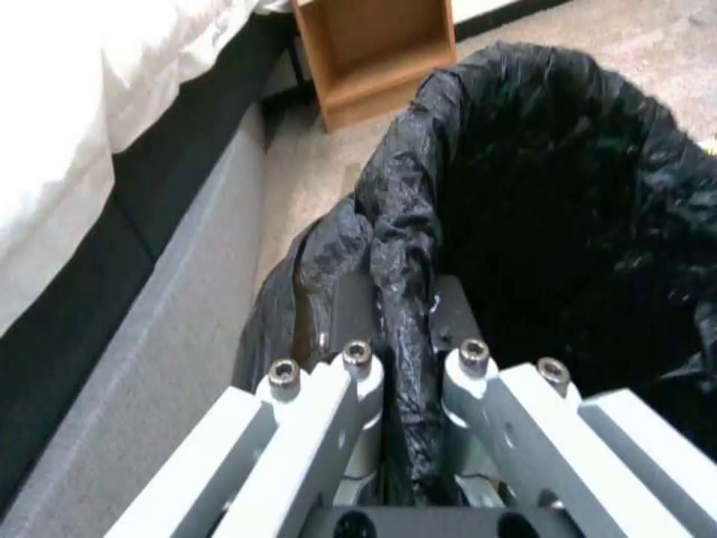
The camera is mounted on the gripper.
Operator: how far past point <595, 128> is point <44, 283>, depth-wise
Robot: Roughly 0.138 m
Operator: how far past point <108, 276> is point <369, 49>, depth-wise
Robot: Roughly 0.805 m
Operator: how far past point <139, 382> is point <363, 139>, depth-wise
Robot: Roughly 0.591 m
